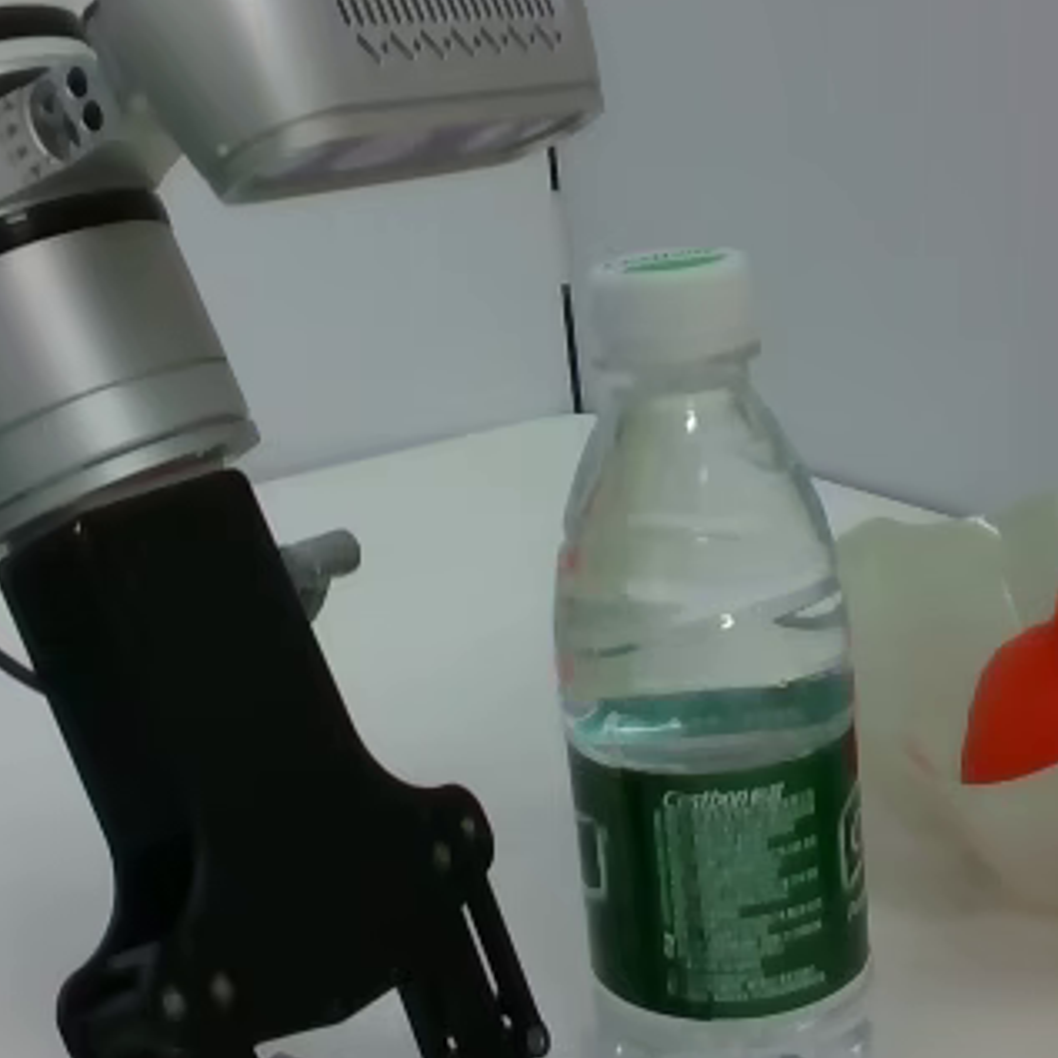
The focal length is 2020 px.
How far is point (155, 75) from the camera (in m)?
0.320
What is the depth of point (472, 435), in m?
1.041
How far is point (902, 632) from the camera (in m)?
0.594
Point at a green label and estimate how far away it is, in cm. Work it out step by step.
Pixel: (722, 879)
Endpoints: (585, 887), (862, 871)
Apparent size = √((862 − 585)² + (887 − 871)²) = 277 px
Actual size ≈ 5.7 cm
Depth = focal length × actual size ÷ apparent size = 2020 × 5.7 ÷ 277 = 41.6 cm
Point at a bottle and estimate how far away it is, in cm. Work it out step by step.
Pixel: (702, 605)
Endpoints: (565, 702), (848, 676)
Apparent size = √((848 − 565)² + (702 − 676)²) = 284 px
Actual size ≈ 5.8 cm
Depth = focal length × actual size ÷ apparent size = 2020 × 5.8 ÷ 284 = 41.3 cm
